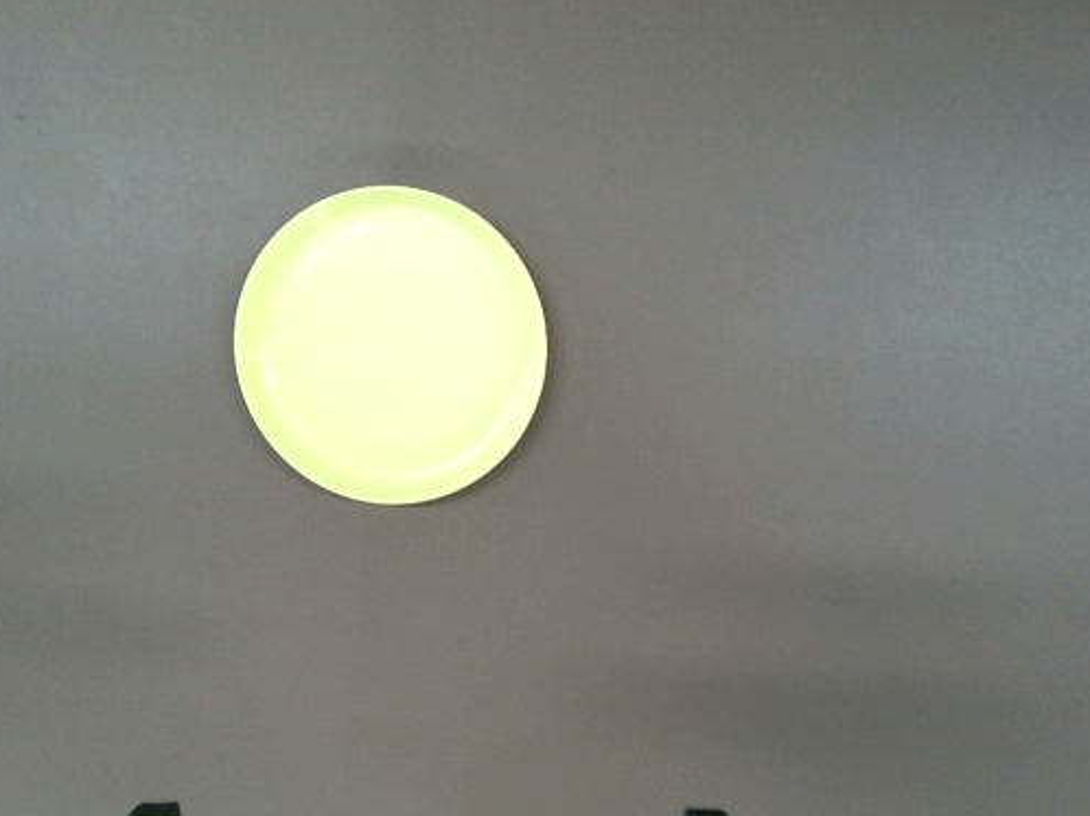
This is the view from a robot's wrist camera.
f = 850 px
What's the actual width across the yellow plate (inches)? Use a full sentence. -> Width-wise, the yellow plate comes in at 7.3 inches.
